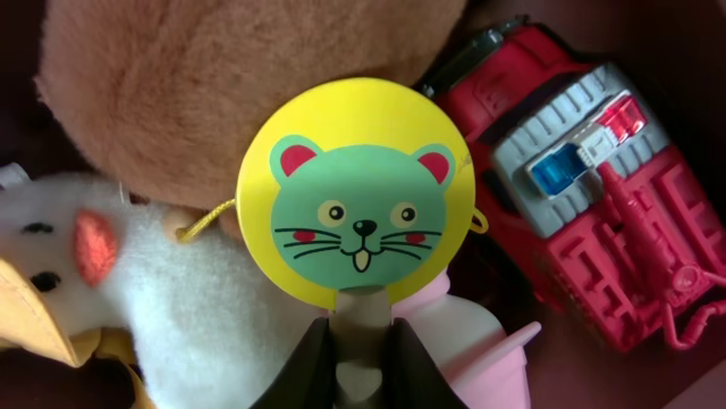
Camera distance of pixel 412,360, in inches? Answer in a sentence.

The distance from the camera to pixel 412,360 is 2.7 inches.

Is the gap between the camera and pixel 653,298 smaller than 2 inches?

No.

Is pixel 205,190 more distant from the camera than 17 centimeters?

No.

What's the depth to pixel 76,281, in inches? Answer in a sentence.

The range from the camera to pixel 76,281 is 3.8 inches.

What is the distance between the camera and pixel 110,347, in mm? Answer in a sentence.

In camera coordinates, pixel 110,347 has a depth of 109 millimeters.

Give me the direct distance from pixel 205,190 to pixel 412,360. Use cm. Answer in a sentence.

Going straight from pixel 205,190 to pixel 412,360 covers 5.8 centimeters.

